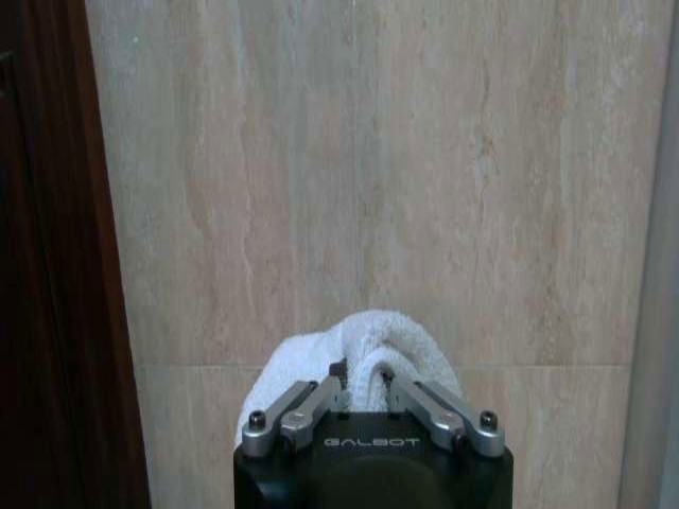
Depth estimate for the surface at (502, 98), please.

0.286m

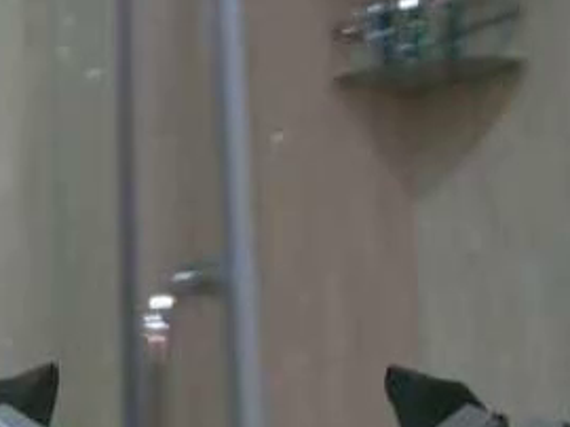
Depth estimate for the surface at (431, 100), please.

1.139m

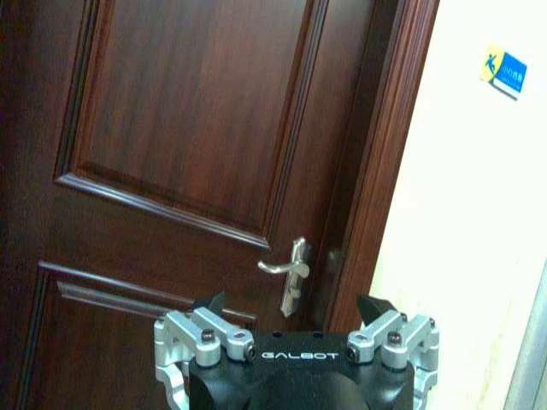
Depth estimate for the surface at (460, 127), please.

0.599m

